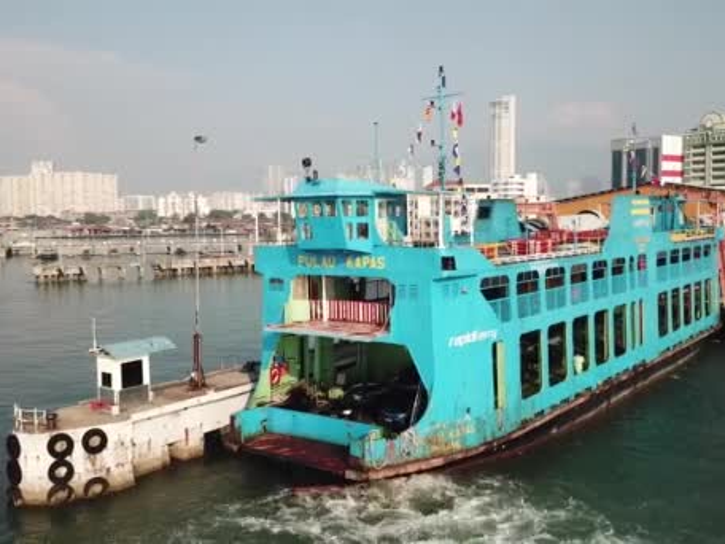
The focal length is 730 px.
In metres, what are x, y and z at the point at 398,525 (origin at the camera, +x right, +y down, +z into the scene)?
(0.82, 5.78, 16.63)

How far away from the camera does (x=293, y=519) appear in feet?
56.6

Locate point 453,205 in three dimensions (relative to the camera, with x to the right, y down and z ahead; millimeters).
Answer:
(2952, -2129, 23522)

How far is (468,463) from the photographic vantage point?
19.4 m

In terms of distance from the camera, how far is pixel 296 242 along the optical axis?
20.7 meters

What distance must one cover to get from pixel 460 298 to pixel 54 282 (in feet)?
216

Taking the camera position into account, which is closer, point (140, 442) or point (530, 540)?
point (530, 540)

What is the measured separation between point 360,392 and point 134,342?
6.90 m

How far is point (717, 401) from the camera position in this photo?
2745 centimetres

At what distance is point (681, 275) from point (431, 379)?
64.2 ft

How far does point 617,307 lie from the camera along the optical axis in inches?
1081

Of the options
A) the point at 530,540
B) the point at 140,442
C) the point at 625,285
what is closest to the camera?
the point at 530,540

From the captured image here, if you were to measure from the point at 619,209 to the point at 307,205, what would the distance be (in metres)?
13.2

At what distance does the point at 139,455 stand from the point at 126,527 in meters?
2.67

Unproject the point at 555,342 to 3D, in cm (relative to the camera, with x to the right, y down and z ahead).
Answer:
(689, 252, 2597)

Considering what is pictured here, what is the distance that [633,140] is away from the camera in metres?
39.7

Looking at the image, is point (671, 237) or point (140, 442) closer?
point (140, 442)

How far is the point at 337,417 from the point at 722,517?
999cm

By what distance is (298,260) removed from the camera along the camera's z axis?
20.7 meters

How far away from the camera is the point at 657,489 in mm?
19214

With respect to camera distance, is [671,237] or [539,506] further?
[671,237]

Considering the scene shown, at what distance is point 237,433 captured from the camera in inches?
827

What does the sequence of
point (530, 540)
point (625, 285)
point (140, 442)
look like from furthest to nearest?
point (625, 285), point (140, 442), point (530, 540)
